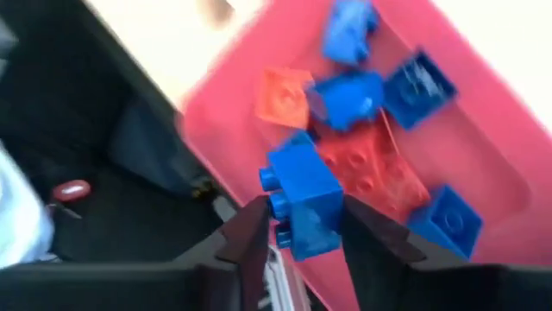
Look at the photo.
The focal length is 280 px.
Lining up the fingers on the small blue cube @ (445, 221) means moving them 8.0 cm to the right and 3.0 cm down.
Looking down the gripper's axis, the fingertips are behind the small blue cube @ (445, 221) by 3.2 cm.
